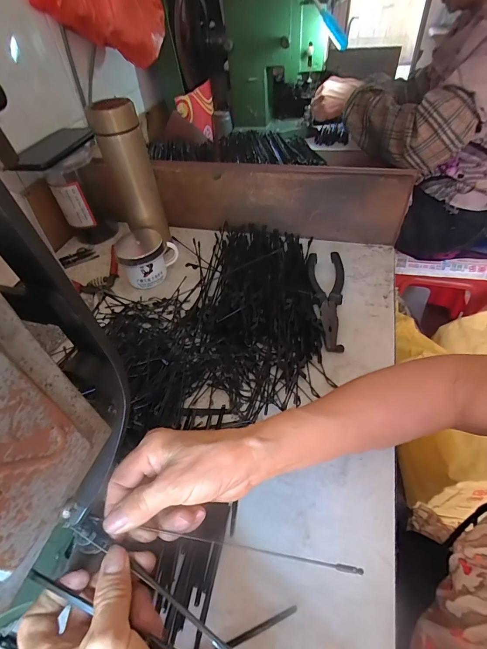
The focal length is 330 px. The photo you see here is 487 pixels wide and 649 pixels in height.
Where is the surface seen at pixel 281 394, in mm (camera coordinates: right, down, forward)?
(43, 78, 374)

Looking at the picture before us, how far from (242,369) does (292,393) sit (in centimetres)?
6.5

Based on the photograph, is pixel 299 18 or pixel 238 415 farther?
pixel 299 18

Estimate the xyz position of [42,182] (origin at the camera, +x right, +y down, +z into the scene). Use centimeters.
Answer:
(-33.5, -23.7, 55.5)

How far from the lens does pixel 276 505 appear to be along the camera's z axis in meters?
0.301

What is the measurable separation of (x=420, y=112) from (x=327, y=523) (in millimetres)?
738

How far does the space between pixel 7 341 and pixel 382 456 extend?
1.008 ft

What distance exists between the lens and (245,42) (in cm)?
76.9

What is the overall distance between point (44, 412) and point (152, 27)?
743mm

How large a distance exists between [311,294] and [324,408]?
0.739 feet

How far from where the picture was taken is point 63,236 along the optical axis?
0.636m

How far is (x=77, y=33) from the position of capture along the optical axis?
574 millimetres

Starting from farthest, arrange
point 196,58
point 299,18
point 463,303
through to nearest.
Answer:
point 463,303
point 196,58
point 299,18

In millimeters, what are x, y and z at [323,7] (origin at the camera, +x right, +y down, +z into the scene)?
(159, -631, 664)

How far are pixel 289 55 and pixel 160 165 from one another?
1.511 ft

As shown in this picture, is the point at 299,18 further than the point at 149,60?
Yes

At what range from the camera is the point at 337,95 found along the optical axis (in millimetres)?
772

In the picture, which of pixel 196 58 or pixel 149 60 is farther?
pixel 196 58

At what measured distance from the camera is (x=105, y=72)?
2.222 feet

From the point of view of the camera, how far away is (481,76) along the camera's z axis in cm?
58.2

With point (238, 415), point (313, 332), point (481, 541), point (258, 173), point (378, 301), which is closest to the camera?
point (481, 541)

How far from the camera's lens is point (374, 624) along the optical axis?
0.242 meters

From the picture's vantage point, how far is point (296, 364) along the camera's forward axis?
0.398 meters
